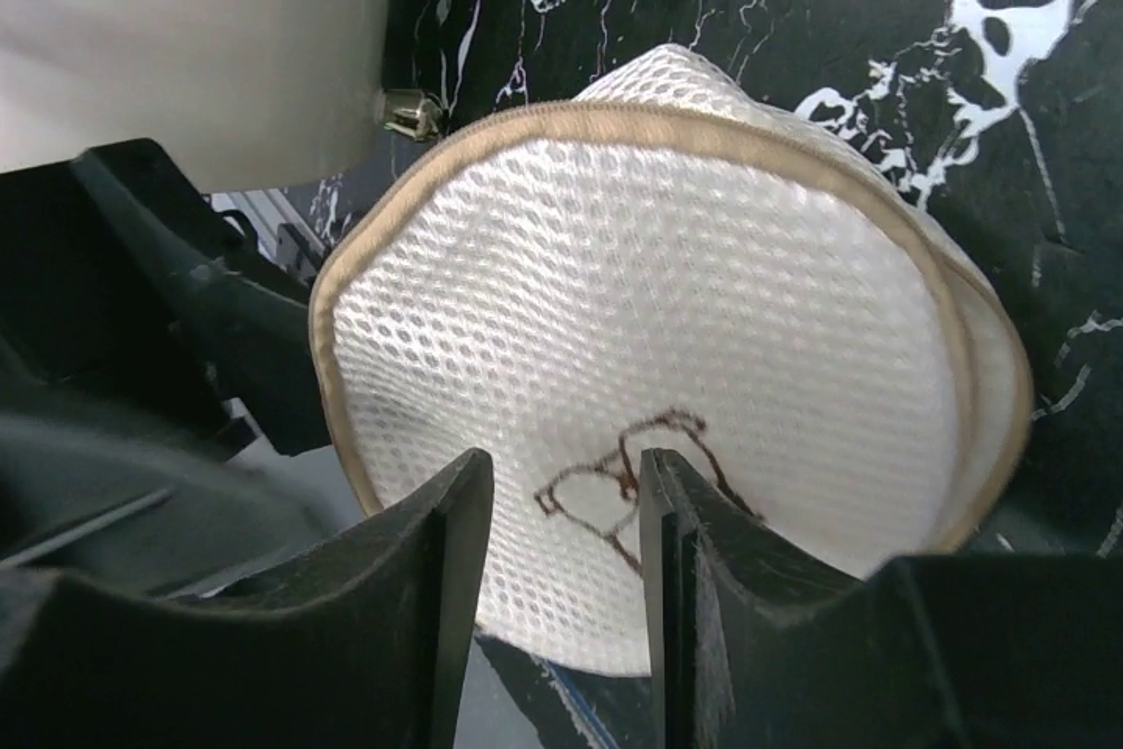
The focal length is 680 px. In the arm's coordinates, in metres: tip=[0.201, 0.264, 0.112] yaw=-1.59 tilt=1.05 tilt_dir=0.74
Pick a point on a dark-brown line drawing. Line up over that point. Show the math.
Dark-brown line drawing: pixel (676, 420)
Where the gripper would land: (615, 446)
Error right in the picture: about 0.012 m
Error up in the picture: about 0.007 m
Picture right, in the arm's axes = (cos(yaw), sin(yaw)) = (cos(-1.59), sin(-1.59)) = (-0.019, -1.000)
Picture up, in the arm's axes = (-sin(yaw), cos(yaw)) = (1.000, -0.019)
Move = error right * picture right + error up * picture up = 0.012 * (-0.019, -1.000) + 0.007 * (1.000, -0.019) = (0.007, -0.012) m
New position = tip + move = (0.201, 0.264) + (0.007, -0.012) = (0.208, 0.252) m
Length of the move = sqrt(0.007^2 + (-0.012)^2) = 0.014 m
Lined up before moving (within 0.02 m)? 0.014 < 0.02, so yes
